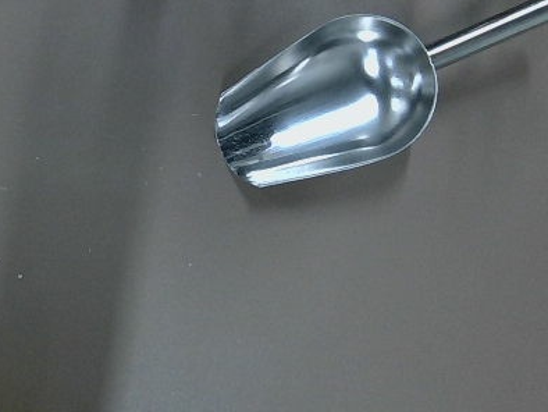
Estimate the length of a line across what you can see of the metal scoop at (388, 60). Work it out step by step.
Real size ≈ 8.4 cm
Opposite edges: (374, 16), (415, 137)
Size in pixels = √((415 − 374)² + (137 − 16)²) = 128 px
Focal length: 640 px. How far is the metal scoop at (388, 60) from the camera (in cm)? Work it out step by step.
Depth = focal length × real size / size in pixels = 640 × 8.4 / 128 = 42.0 cm
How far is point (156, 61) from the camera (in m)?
0.462
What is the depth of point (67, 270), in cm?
44.6
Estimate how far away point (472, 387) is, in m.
0.436
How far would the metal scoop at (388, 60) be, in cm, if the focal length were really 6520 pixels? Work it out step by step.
Depth = focal length × real size / size in pixels = 6520 × 8.4 / 128 = 427.9 cm
